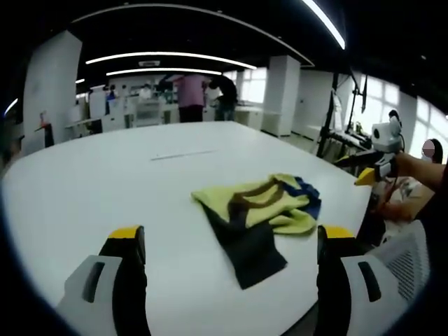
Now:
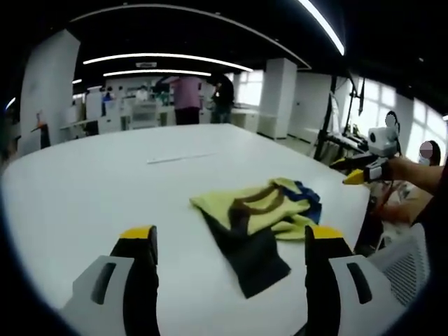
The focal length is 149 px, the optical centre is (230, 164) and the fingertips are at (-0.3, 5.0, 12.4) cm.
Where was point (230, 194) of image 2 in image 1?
[230, 188]
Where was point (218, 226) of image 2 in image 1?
[218, 219]
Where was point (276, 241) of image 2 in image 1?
[273, 234]
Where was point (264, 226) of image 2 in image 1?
[263, 220]
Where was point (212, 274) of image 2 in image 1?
[210, 266]
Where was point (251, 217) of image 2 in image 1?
[250, 211]
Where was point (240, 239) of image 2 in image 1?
[238, 232]
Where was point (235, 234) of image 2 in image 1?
[233, 227]
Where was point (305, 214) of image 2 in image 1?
[304, 209]
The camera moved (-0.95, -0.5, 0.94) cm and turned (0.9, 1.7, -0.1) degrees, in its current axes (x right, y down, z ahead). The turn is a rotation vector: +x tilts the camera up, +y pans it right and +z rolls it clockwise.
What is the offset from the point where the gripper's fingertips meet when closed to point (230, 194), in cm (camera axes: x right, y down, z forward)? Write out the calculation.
Match in image 1: (230, 188)
Lens distortion: small
Without the rotation = (230, 188) rotated by (-0.9, -1.7, 0.1) degrees = (226, 190)
Disparity in x = 226 - 230 = -4 px, too small to triangulate
Estimated depth ≈ 32.0 cm
Right of the camera = (x - centre x) × depth / focal length = (230 - 230) × 32.0 / 149 = 0.0 cm
Down from the camera = (y - centre y) × depth / focal length = (194 - 164) × 32.0 / 149 = 6.4 cm
Offset = (right, down, depth) - fingertips = (0.0, 6.4, 32.0) - (-0.3, 5.0, 12.4) = (0.3, 1.4, 19.6) cm
If I closed now, would that point be between the fingertips? no
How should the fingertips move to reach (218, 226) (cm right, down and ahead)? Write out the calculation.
Match in image 1: (218, 219)
Lens distortion: small
Without the rotation = (218, 219) rotated by (-0.9, -1.7, 0.1) degrees = (213, 222)
Disparity in x = 213 - 218 = -5 px, too small to triangulate
Estimated depth ≈ 25.1 cm
Right of the camera ≈ -2.1 cm
Down from the camera ≈ 11.1 cm
Offset = (right, down, depth) - fingertips = (-2.1, 11.1, 25.1) - (-0.3, 5.0, 12.4) = (-1.8, 6.1, 12.7) cm
If I closed now, would that point be between the fingertips? no
